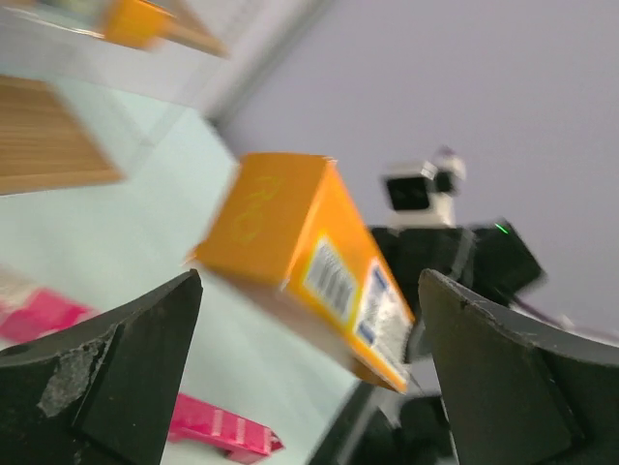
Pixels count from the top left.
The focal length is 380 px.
Question: I want to know how far the point at <198, 325> is from the camera.
A. 149 millimeters
B. 501 millimeters
C. 82 millimeters
D. 274 millimeters
Answer: B

Question: The point at <588, 41> and the point at <268, 149>: how much farther off is the second one?
A. 277 millimeters
B. 531 millimeters
Answer: A

Question: Work out how far the point at <486, 253> is from the camera's viewpoint.
A. 93 millimeters
B. 183 millimeters
C. 717 millimeters
D. 363 millimeters
Answer: D

Question: Tell me how far into the scene the point at <98, 125> sits, measured from the camera.
A. 400 millimeters
B. 588 millimeters
Answer: B

